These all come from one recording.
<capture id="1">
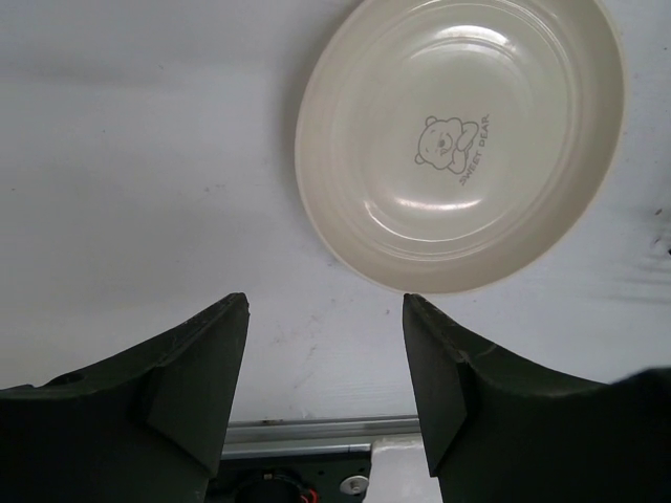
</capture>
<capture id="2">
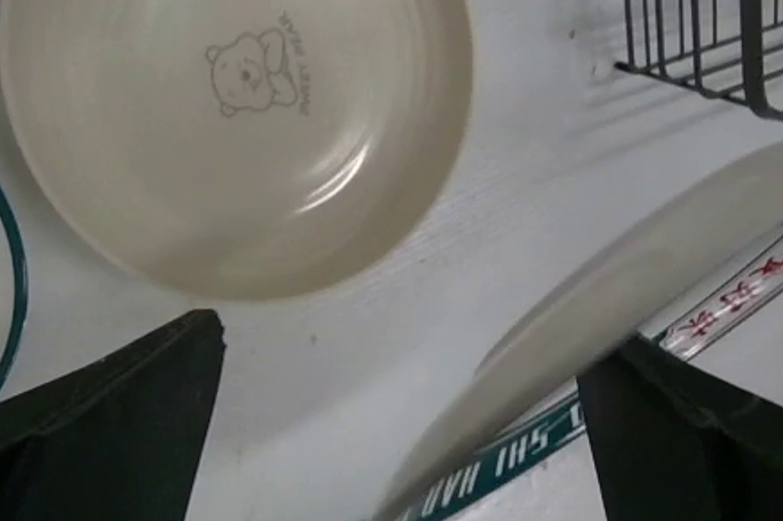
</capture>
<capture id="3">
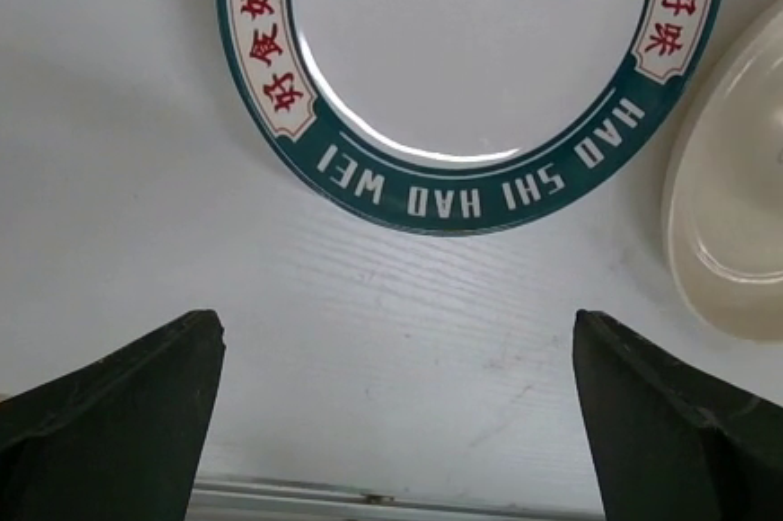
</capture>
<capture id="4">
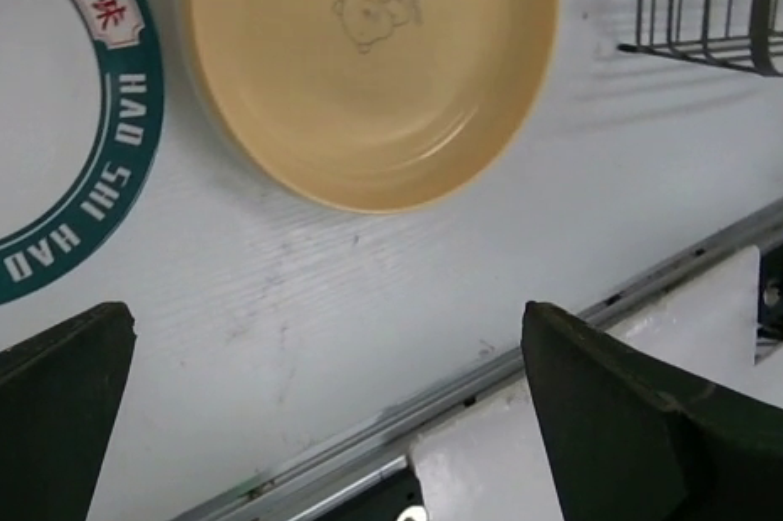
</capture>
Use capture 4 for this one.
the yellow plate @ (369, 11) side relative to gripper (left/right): right
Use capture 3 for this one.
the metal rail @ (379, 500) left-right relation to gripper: left
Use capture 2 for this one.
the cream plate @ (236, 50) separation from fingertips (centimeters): 19
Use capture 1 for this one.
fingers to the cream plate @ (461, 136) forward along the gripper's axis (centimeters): 14
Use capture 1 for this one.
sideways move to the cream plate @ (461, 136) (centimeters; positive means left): -8
